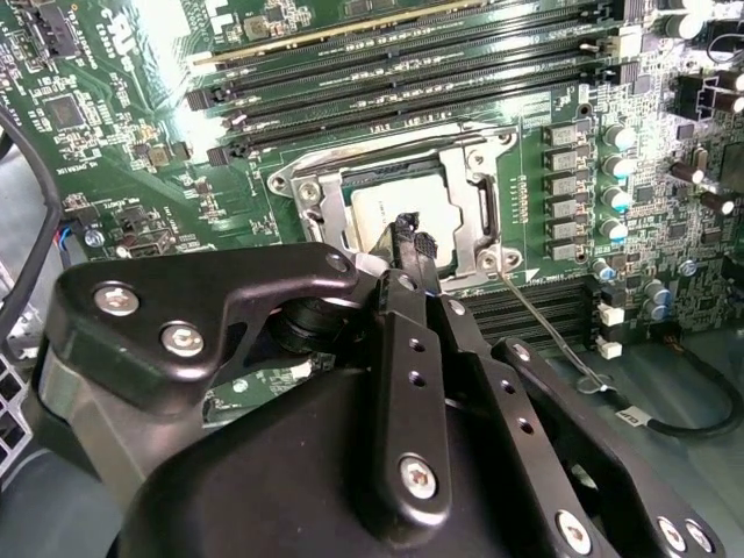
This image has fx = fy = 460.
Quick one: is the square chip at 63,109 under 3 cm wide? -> Yes
